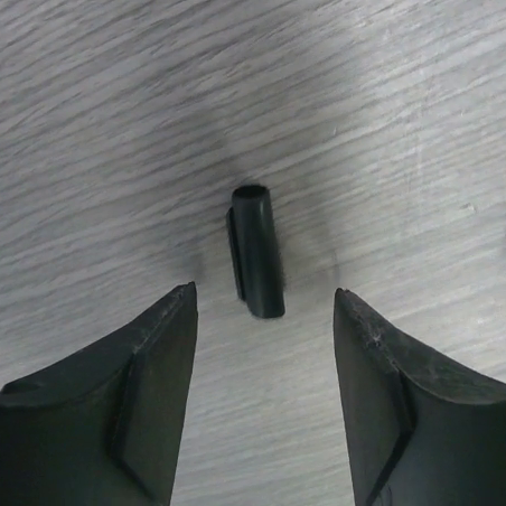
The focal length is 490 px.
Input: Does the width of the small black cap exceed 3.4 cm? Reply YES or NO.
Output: NO
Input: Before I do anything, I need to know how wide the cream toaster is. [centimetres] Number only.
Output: No cream toaster in view
